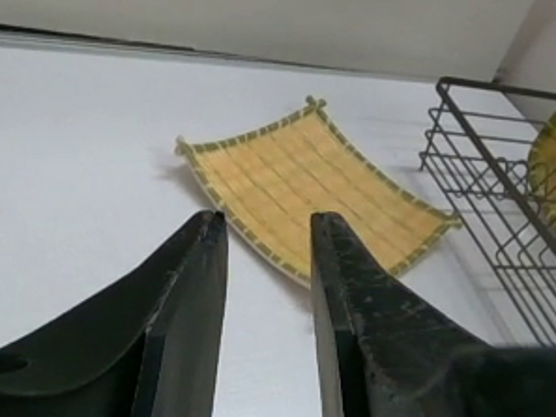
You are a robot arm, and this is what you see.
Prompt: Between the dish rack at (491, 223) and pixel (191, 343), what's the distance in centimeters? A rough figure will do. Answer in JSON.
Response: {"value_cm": 74}

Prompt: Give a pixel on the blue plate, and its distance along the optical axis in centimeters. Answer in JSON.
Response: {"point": null, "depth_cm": null}

